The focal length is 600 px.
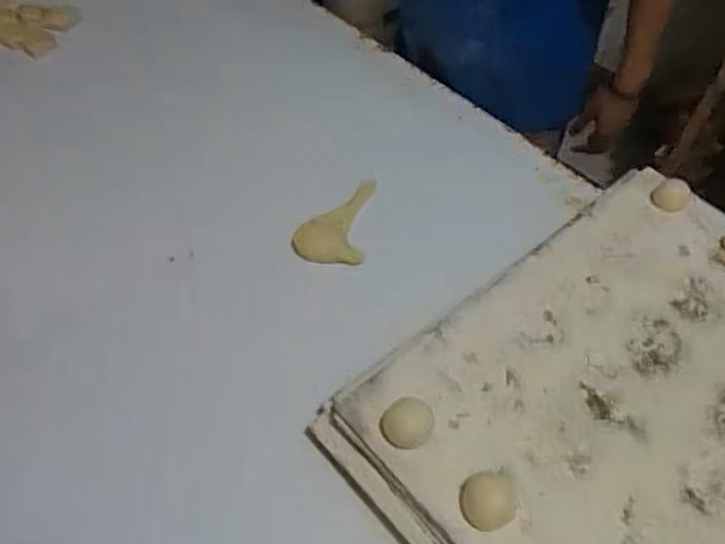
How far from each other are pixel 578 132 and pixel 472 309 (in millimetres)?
566

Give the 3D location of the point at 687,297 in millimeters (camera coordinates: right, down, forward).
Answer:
(380, 29, 696)

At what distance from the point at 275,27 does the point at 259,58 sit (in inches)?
2.72

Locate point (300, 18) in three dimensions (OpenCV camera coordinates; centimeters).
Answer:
(-12.5, -51.4, 121.7)

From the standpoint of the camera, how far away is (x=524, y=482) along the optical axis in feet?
1.791

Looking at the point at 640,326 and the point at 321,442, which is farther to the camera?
the point at 640,326

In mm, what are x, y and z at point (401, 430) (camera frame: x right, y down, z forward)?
(37, 149, 563)

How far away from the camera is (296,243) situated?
77.6 cm

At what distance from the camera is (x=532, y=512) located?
0.530 m

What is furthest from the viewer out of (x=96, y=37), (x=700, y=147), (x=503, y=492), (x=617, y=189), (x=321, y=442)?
(x=700, y=147)

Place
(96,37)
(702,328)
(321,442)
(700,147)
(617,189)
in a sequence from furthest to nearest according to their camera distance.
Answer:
(700,147), (96,37), (617,189), (702,328), (321,442)

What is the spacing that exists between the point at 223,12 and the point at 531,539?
114.8 centimetres

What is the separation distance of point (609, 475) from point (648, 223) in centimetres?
36.0

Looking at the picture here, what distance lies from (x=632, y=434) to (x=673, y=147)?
133.3 centimetres

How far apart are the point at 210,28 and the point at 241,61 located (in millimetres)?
92

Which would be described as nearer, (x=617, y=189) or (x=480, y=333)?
(x=480, y=333)

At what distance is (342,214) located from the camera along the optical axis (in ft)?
2.602

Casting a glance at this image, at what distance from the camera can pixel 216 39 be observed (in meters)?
1.256

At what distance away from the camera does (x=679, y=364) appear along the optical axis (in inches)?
25.19

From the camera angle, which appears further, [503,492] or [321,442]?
[321,442]

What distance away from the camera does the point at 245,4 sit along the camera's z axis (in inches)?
49.26

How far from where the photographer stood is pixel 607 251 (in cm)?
73.4

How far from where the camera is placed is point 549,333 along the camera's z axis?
0.657 meters
